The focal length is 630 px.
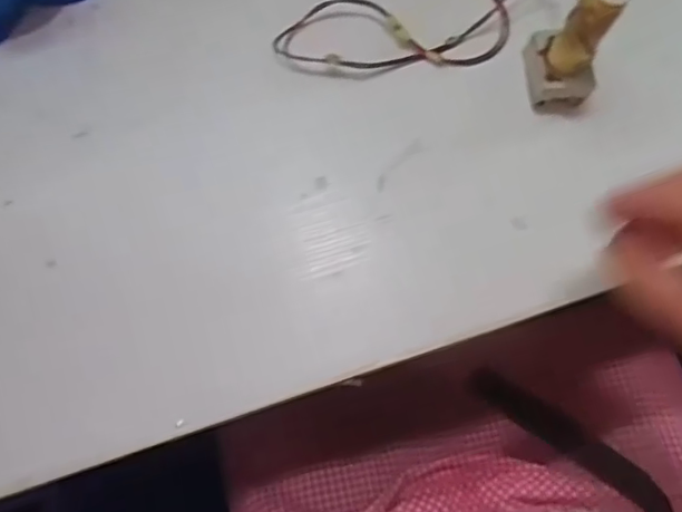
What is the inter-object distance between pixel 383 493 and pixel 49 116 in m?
0.370

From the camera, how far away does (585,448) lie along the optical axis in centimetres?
50.7

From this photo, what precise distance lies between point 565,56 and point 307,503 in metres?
0.372

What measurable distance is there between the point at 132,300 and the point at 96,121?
0.115 metres

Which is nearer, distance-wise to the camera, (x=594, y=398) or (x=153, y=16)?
(x=153, y=16)

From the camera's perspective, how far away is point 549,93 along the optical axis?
0.382 meters

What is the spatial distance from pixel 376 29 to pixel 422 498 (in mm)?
357

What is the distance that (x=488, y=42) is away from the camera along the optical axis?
409mm

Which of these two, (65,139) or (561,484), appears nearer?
(65,139)

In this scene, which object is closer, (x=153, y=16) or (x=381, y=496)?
(x=153, y=16)

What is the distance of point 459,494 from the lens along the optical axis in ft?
1.679

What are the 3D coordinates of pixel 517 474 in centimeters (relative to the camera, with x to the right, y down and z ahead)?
(14.1, 17.4, 51.1)

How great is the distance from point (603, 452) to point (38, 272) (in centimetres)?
42.4

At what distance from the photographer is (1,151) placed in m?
0.388

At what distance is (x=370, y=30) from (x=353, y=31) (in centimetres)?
1.1

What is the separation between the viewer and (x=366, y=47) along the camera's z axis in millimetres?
398

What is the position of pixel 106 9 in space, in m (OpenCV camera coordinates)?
(-0.156, -0.164, 0.412)

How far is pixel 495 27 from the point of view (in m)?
0.410

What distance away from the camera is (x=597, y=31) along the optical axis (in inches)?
13.11

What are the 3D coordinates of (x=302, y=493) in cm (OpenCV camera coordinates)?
(-3.1, 18.7, 50.3)
